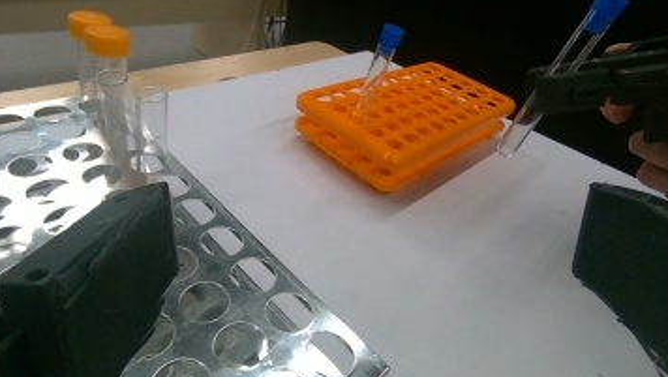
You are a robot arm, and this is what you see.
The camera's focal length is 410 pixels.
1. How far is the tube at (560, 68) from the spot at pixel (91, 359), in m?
0.280 m
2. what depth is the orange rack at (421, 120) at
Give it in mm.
382 mm
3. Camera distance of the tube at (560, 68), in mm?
253 mm
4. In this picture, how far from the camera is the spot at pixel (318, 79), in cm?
53.0 cm
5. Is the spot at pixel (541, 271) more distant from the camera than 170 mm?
yes
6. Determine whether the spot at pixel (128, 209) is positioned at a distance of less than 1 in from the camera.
no
